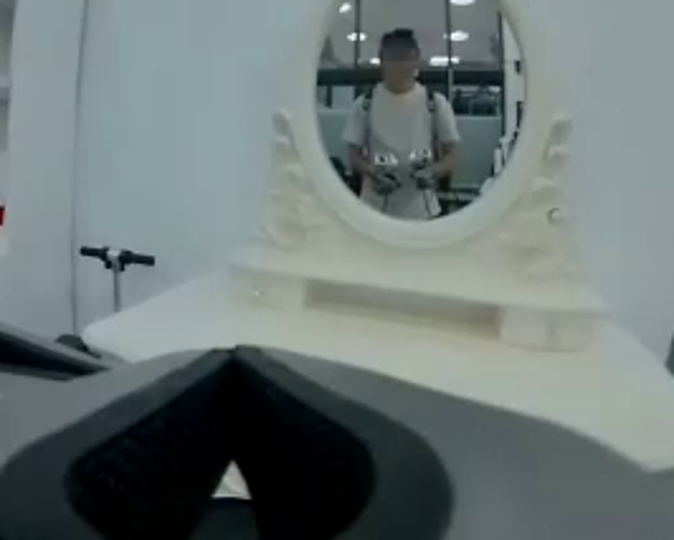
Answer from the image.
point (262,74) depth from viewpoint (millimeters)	816
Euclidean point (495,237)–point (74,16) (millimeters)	1348
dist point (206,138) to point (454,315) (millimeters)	707
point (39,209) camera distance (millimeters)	936
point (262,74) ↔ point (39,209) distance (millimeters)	808
